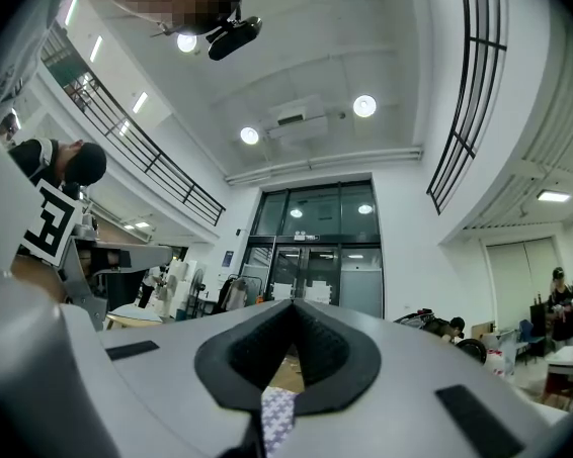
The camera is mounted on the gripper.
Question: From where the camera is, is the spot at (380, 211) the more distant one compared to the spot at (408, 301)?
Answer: Yes

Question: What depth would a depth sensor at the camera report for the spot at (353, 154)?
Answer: 18.7 ft

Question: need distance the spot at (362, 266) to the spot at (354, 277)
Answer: 1.4 ft

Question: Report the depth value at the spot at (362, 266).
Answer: 14.8 ft

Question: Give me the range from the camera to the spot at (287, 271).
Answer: 18.6 ft

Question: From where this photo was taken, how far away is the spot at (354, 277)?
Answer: 14.6 ft

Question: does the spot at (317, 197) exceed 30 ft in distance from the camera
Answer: No

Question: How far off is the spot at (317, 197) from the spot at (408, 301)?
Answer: 17.5 ft

